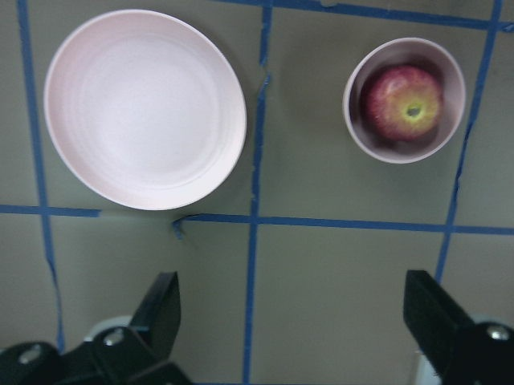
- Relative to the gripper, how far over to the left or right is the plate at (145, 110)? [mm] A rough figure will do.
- 142 mm left or so.
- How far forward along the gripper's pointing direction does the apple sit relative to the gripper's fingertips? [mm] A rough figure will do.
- Something like 218 mm.
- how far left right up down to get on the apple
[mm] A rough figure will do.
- Roughly 116 mm right and 84 mm up.
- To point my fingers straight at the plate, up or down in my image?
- Up, as the camera sees it.
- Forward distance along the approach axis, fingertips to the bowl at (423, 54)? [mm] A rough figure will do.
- About 242 mm along the axis.
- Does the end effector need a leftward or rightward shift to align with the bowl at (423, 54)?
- Easy: right.
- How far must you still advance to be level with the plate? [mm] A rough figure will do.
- Close to 255 mm.
